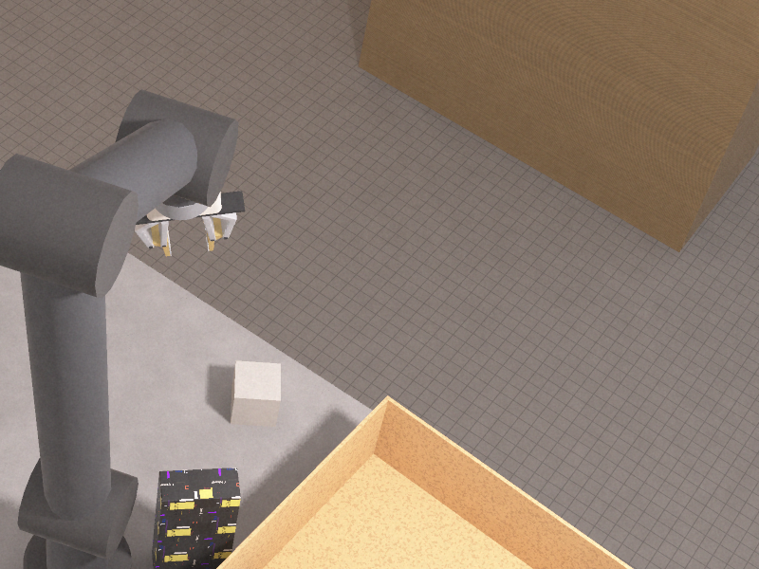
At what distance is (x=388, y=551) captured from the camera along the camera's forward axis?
1915 millimetres

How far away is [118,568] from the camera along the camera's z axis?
1.808 metres

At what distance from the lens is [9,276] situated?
6.871 feet

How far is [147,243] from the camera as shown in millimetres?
1797

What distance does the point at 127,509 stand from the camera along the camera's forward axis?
172.9 cm

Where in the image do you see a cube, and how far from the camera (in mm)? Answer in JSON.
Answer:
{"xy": [255, 394], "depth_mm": 1965}

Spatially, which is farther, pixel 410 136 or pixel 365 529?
pixel 410 136

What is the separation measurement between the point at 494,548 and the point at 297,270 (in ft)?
4.915

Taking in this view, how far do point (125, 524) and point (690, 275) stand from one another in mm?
2049

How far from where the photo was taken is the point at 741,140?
3453 millimetres

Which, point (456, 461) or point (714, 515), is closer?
point (456, 461)

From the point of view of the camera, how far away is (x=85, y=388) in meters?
1.454

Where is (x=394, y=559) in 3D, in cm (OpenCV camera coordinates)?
(1.8, 33.0, 190.8)

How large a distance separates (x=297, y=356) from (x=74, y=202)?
6.481ft

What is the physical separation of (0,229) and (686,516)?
2.125 m

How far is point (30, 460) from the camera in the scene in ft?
6.304

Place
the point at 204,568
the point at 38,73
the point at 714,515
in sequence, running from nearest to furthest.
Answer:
1. the point at 204,568
2. the point at 714,515
3. the point at 38,73

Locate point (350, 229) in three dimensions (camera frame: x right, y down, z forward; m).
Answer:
(-0.063, -0.121, 3.462)
